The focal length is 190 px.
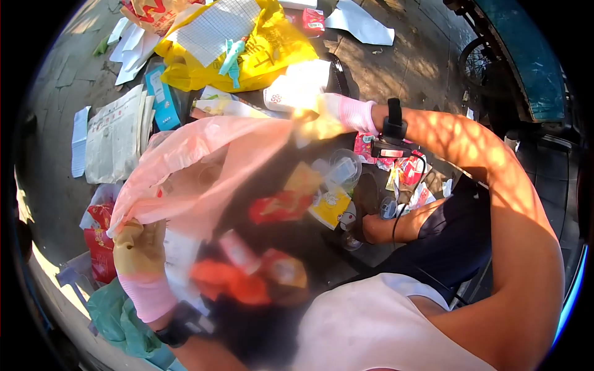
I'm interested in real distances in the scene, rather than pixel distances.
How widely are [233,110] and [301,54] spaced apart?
0.817ft

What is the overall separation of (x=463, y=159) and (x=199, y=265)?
66.6cm

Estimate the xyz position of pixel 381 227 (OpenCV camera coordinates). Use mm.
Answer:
(230, 89, 525)

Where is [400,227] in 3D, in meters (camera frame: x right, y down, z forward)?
(0.253, 0.079, 0.449)

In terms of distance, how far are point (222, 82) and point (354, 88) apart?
419mm

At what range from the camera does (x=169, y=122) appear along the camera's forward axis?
1.258 ft

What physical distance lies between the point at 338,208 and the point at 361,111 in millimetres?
400

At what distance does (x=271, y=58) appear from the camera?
1.295ft

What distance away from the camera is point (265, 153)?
310mm

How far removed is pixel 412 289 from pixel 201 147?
0.443 m

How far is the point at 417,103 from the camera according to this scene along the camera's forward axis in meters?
0.631

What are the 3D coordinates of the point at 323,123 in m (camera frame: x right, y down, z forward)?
(0.032, -0.120, 0.291)

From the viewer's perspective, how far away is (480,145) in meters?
0.172

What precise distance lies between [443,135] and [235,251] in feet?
1.842

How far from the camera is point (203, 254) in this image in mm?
484

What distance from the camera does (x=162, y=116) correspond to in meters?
0.373

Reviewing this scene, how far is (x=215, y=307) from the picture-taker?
1.357 ft

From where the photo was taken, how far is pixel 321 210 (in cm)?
59.9

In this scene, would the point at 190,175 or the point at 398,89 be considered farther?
the point at 398,89
